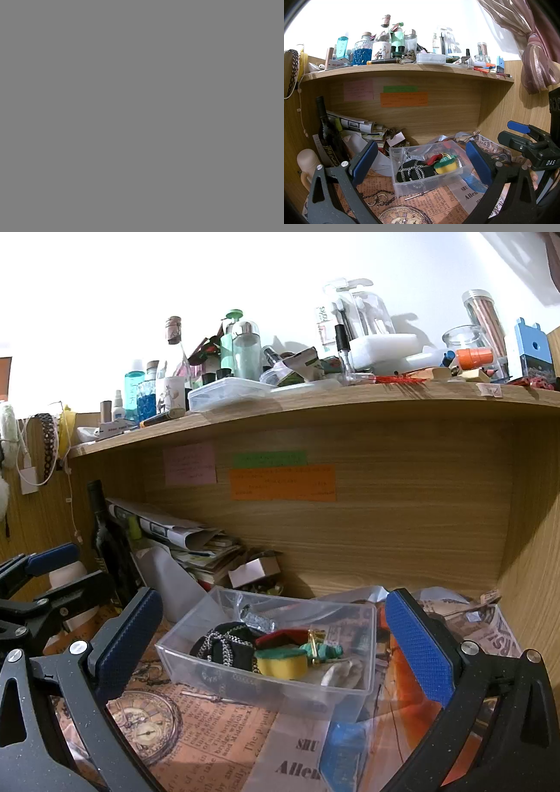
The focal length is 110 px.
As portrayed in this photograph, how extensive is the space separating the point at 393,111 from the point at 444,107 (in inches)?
9.28

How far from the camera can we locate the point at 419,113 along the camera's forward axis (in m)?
0.479

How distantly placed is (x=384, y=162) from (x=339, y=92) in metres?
0.358

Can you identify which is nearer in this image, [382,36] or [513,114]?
[382,36]

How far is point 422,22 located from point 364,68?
414mm

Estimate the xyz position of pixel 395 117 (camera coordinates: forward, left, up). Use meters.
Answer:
(0.459, 0.117, -0.030)

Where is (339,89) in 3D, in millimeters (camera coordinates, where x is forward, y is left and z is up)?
(359, 370, 96)

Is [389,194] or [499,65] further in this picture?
[499,65]

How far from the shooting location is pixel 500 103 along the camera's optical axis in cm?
39.4

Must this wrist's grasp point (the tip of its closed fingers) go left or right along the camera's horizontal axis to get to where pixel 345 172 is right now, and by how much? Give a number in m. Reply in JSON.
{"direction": "left", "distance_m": 0.057}

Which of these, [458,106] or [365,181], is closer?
[365,181]

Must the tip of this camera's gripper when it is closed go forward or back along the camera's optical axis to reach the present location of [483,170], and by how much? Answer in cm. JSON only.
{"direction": "back", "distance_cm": 6.6}

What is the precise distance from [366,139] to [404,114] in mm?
202

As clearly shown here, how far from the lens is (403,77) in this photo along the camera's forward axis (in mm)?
422

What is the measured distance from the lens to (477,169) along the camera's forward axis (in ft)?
0.243

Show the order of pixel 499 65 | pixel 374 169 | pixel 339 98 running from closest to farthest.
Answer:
pixel 374 169 < pixel 499 65 < pixel 339 98

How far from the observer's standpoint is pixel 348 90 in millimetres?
373

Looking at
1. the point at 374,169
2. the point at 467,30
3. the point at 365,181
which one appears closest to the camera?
the point at 365,181

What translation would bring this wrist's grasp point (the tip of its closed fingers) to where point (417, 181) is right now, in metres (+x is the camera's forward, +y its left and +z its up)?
(0.084, 0.012, -0.136)

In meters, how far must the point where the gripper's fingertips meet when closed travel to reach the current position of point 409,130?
0.367

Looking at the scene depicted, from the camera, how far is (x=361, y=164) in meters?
0.070

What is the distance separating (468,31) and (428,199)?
0.784m

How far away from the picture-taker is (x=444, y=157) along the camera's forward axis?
32.1 centimetres

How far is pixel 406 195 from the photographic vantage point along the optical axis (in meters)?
0.230

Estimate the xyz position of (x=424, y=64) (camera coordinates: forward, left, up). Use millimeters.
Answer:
(218, -7, 103)

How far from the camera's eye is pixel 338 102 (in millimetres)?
371

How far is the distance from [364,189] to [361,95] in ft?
1.191
